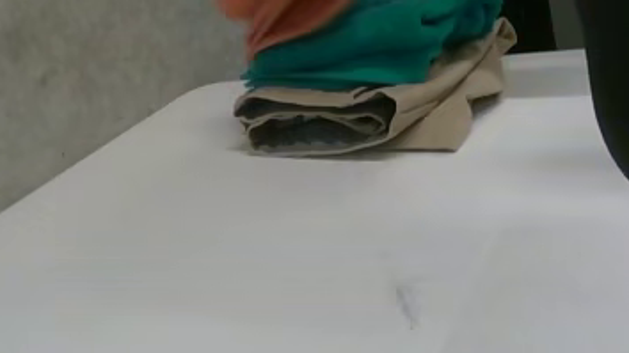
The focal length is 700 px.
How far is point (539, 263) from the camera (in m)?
0.406
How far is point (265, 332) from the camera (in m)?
0.416
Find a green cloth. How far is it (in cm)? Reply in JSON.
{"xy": [386, 39], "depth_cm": 59.0}
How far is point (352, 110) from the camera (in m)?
0.600
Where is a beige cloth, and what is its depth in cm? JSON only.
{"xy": [418, 116], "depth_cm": 58.6}
